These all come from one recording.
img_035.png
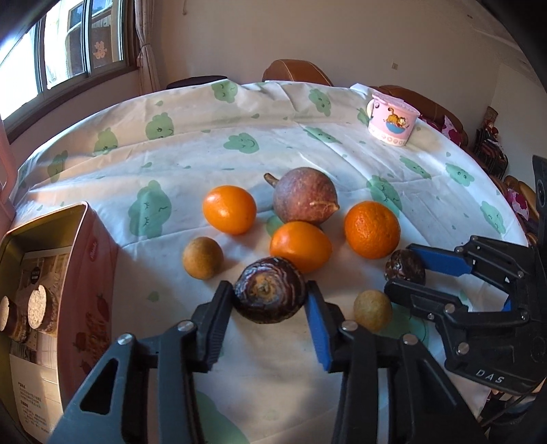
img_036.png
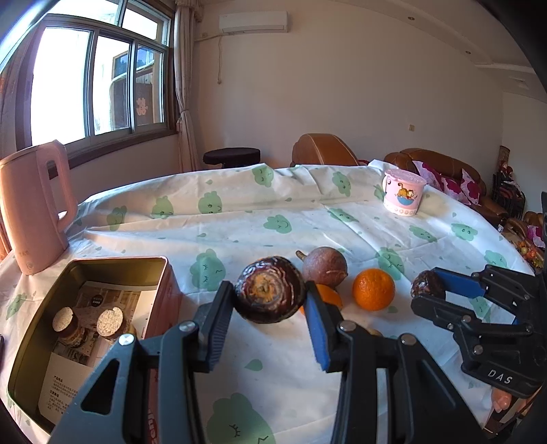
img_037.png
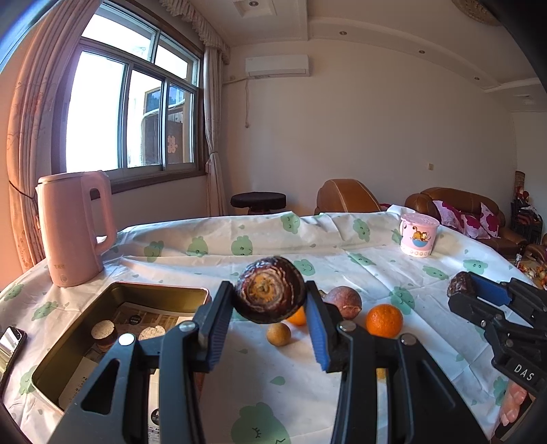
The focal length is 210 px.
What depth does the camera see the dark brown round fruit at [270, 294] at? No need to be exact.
104 mm.
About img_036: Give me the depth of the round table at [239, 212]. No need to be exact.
364 mm.
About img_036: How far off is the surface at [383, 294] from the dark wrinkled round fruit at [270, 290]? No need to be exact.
130 mm.
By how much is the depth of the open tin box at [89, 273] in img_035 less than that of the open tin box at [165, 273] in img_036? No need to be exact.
77 mm.
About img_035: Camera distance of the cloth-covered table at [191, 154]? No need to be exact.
232 mm.
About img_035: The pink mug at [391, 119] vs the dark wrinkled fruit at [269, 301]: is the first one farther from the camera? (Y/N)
Y.
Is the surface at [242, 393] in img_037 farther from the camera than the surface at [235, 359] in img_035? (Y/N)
Y.
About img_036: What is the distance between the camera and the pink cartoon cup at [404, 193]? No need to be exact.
364 mm.
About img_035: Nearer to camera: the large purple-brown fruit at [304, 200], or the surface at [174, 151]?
The large purple-brown fruit at [304, 200].
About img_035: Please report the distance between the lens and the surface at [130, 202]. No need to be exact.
168 mm.
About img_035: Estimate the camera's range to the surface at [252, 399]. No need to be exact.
85 mm.
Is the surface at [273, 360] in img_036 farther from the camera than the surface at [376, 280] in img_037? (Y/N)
N.
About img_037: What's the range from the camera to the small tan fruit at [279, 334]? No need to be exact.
197 mm.
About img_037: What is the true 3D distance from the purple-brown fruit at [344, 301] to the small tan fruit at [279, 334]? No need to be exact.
79 mm.
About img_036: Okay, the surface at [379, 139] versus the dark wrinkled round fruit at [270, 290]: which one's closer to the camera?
The dark wrinkled round fruit at [270, 290].
